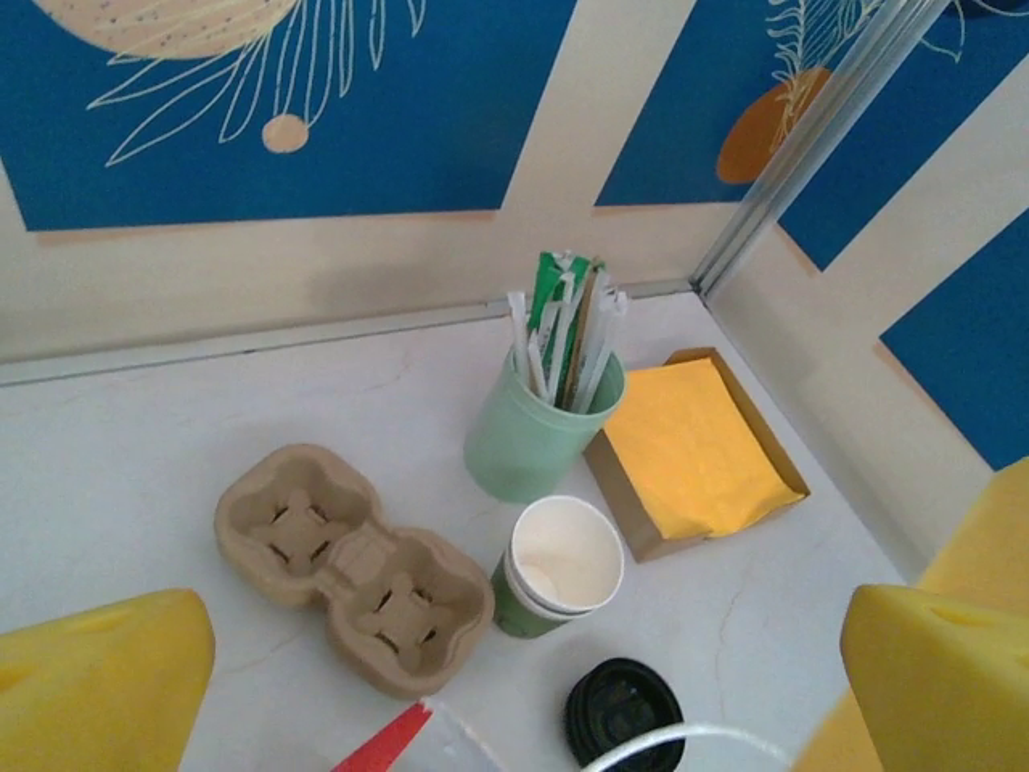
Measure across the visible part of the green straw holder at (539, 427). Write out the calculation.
Physical size ≈ 9.6 cm
Edges: (489, 394), (588, 444)
Size in pixels = √((588 − 489)² + (444 − 394)²) = 111 px
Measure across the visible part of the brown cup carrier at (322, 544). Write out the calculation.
Physical size ≈ 21.0 cm
Edges: (238, 478), (465, 655)
Size in pixels = √((465 − 238)² + (655 − 478)²) = 288 px
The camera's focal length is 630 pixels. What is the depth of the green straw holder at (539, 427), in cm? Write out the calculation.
Depth = focal length × physical size / size in pixels = 630 × 9.6 / 111 = 54.5 cm
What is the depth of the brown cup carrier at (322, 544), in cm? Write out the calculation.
Depth = focal length × physical size / size in pixels = 630 × 21.0 / 288 = 45.9 cm
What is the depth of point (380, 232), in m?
0.63
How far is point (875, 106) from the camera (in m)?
0.73
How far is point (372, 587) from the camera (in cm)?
46.6
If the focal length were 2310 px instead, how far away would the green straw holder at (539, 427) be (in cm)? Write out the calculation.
Depth = focal length × physical size / size in pixels = 2310 × 9.6 / 111 = 199.8 cm
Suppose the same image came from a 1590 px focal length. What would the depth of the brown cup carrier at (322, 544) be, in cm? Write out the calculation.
Depth = focal length × physical size / size in pixels = 1590 × 21.0 / 288 = 115.9 cm
